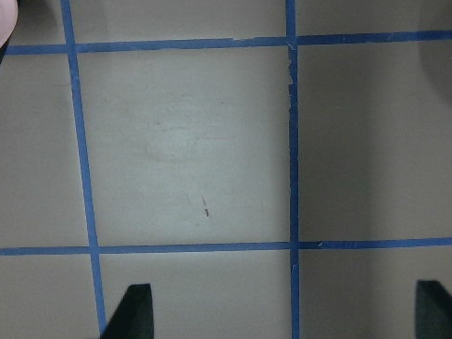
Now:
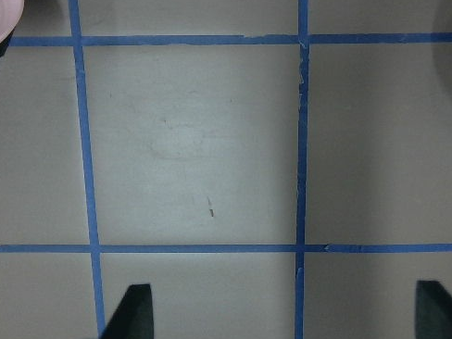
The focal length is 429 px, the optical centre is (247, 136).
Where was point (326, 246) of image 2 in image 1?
[320, 243]
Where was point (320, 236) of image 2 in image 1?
[314, 233]
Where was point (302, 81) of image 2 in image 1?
[291, 81]
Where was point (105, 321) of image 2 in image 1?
[105, 321]
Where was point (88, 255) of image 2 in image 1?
[87, 256]
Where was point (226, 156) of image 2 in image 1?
[219, 157]
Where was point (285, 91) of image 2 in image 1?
[275, 92]
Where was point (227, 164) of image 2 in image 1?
[220, 165]
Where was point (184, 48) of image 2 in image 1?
[176, 53]
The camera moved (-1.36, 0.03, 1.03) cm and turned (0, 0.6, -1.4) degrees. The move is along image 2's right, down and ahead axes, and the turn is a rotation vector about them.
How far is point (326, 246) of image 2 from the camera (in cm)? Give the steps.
Same point in image 1: (320, 243)
Lens distortion: small
Without the rotation = (320, 243) rotated by (0, -0.6, 1.4) degrees = (313, 245)
Parallax in x = 313 - 326 = -13 px
Pixels from centre = 313 - 247 = 66 px
Depth = (focal length · move right - pixels from centre · move ahead) / parallax = (429 · (-1.36) - 66 · 1.03) / (-13) = (-583.44 - 67.98) / (-13) = -651.42 / (-13) = 50.1 cm
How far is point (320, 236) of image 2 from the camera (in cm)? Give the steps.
Same point in image 1: (314, 233)
Lens distortion: small
Without the rotation = (314, 233) rotated by (0, -0.6, 1.4) degrees = (307, 234)
Parallax in x = 307 - 320 = -13 px
Pixels from centre = 307 - 247 = 60 px
Depth = (focal length · move right - pixels from centre · move ahead) / parallax = (429 · (-1.36) - 60 · 1.03) / (-13) = (-583.44 - 61.8) / (-13) = -645.24 / (-13) = 49.6 cm
